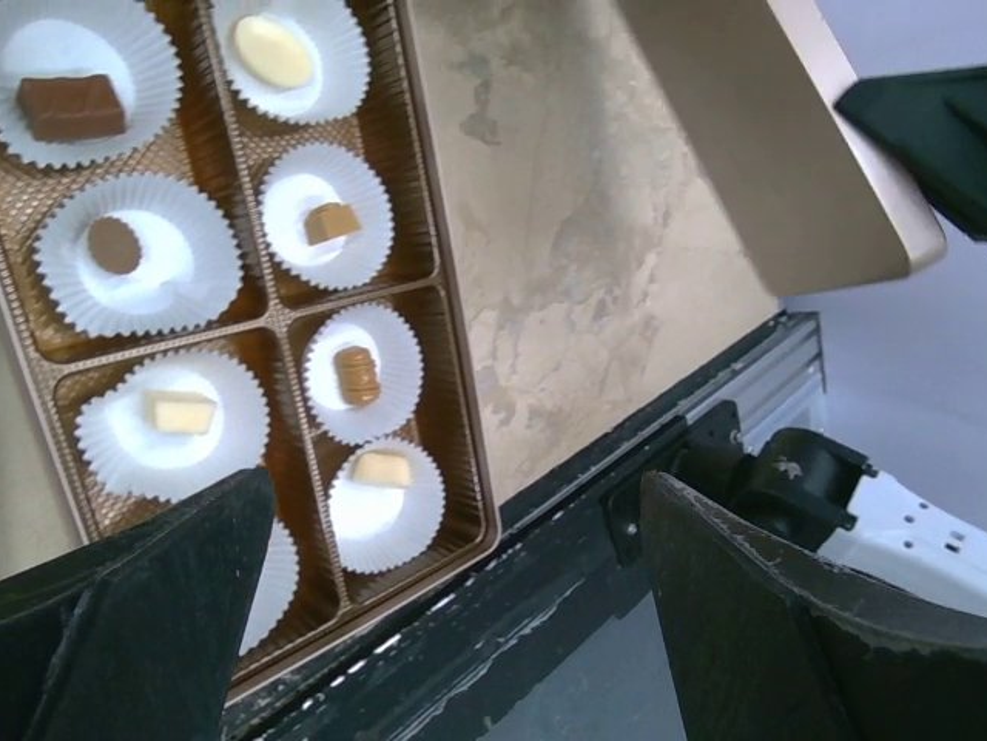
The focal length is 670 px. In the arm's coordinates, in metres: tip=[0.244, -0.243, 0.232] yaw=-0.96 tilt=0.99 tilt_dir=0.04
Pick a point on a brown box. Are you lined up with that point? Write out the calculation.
Brown box: at (221, 145)
Where the gripper would land if lowered straight down: (189, 405)
Gap right in the picture: about 0.011 m
Gap up in the picture: about 0.115 m
Picture right, in the arm's axes = (cos(yaw), sin(yaw)) = (cos(-0.96), sin(-0.96)) = (0.574, -0.819)
Picture up, in the arm's axes = (-sin(yaw), cos(yaw)) = (0.819, 0.574)
Move = gap right * picture right + gap up * picture up = 0.011 * (0.574, -0.819) + 0.115 * (0.819, 0.574) = (0.100, 0.057) m
Goal = tip + move = (0.244, -0.243) + (0.100, 0.057) = (0.344, -0.186) m
Distance to move = sqrt(0.100^2 + 0.057^2) = 0.115 m
Lined up (within 0.02 m)? 0.115 >= 0.02, so no
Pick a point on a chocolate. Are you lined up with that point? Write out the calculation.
Chocolate: at (71, 107)
Where the gripper would land if lowered straight down: (189, 405)
Gap right in the picture: about -0.043 m
Gap up in the picture: about 0.124 m
Picture right, in the arm's axes = (cos(yaw), sin(yaw)) = (cos(-0.96), sin(-0.96)) = (0.574, -0.819)
Picture up, in the arm's axes = (-sin(yaw), cos(yaw)) = (0.819, 0.574)
Move = gap right * picture right + gap up * picture up = -0.043 * (0.574, -0.819) + 0.124 * (0.819, 0.574) = (0.077, 0.106) m
Goal = tip + move = (0.244, -0.243) + (0.077, 0.106) = (0.321, -0.137) m
Distance to move = sqrt(0.077^2 + 0.106^2) = 0.131 m
Lined up (within 0.02 m)? 0.131 >= 0.02, so no
